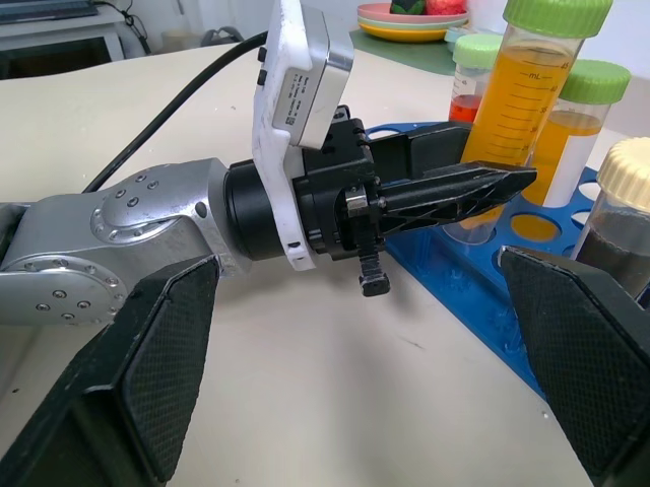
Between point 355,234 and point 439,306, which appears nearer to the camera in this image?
point 355,234

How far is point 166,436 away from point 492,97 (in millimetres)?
176

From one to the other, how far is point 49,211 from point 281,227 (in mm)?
108

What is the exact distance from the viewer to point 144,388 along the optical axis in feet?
0.204

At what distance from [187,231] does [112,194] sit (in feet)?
0.142

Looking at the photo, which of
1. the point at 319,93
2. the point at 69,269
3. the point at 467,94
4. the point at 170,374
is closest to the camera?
the point at 170,374

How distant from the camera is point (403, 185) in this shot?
0.566ft

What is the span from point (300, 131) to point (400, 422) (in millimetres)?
133

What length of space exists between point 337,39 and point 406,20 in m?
0.624

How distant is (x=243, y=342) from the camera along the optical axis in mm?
217

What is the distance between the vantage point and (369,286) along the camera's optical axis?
6.57 inches

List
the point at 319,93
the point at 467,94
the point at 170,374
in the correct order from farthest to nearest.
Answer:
the point at 467,94 > the point at 319,93 > the point at 170,374

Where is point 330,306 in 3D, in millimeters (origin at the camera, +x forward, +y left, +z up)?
(236, -7, -37)

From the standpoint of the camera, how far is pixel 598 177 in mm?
149

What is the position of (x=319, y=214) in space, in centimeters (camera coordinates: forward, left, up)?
(16.7, 0.0, 1.2)

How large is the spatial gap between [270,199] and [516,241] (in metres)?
0.137

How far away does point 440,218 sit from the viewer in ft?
0.584

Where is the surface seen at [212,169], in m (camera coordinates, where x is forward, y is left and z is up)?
(0.181, 0.047, 0.033)

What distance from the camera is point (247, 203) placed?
0.177m

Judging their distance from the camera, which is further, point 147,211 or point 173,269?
point 147,211

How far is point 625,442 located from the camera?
6.0 centimetres

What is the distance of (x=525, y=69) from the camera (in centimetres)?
15.9

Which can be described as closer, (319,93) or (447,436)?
(319,93)
